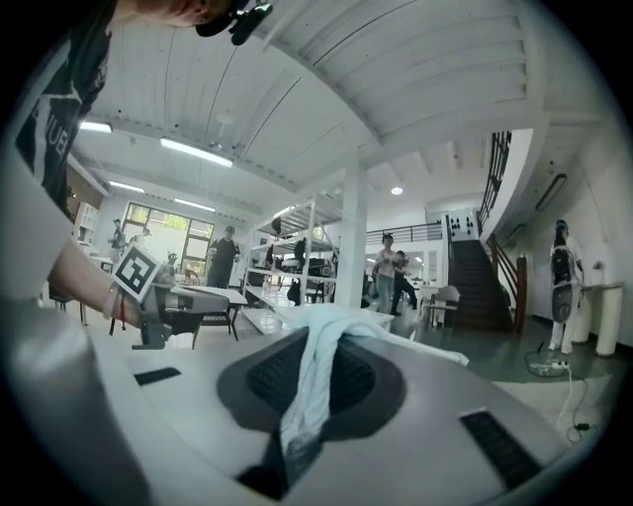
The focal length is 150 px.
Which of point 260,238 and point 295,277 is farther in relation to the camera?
point 260,238

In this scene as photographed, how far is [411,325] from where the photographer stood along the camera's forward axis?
241.6 cm

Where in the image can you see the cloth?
(309, 380)

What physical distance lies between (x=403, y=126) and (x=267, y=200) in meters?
3.424

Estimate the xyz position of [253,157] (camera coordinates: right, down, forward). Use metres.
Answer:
(-1.139, -1.671, 2.178)

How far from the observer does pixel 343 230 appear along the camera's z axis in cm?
177.0

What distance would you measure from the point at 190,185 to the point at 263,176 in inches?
94.64

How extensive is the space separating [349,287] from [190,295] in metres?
1.497

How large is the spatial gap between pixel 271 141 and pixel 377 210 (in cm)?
658.2

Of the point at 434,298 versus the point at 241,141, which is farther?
the point at 434,298

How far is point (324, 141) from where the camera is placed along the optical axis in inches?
71.63

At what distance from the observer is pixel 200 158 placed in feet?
6.897

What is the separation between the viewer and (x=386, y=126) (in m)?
1.419

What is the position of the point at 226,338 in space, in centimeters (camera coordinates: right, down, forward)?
(-126.0, 114.3, 167.1)

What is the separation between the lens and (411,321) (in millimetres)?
2701

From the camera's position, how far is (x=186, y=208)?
169.23 inches

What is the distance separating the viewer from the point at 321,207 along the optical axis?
1.766m

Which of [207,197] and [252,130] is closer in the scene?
[252,130]
